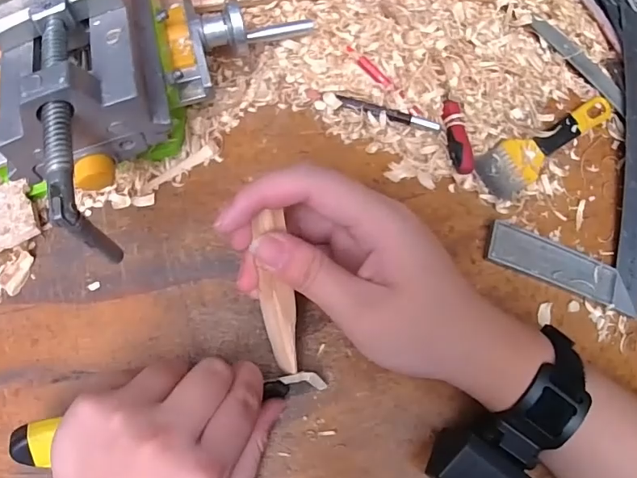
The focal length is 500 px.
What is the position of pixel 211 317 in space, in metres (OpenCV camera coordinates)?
(-0.063, 0.046, 0.284)

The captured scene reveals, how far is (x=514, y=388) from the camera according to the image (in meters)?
0.220

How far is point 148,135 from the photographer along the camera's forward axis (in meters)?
0.247

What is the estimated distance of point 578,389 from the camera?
8.55 inches

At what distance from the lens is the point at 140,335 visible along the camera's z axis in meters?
0.279

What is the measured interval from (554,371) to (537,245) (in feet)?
0.346

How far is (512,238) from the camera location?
0.303 m

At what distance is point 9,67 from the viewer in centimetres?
22.0

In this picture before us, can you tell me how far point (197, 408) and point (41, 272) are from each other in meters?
0.161

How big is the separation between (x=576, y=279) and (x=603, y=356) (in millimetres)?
55

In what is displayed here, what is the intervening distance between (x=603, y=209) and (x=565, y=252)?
0.194ft

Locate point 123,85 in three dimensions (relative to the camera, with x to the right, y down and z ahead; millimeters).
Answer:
(-89, -76, 215)

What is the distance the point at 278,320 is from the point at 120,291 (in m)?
0.108

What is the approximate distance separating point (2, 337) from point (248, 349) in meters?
0.164

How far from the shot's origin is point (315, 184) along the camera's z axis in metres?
0.213

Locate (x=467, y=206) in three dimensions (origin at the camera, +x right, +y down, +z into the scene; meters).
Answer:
(0.096, -0.023, 0.314)

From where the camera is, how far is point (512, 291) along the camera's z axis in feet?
0.987

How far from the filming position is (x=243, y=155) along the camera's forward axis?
319mm
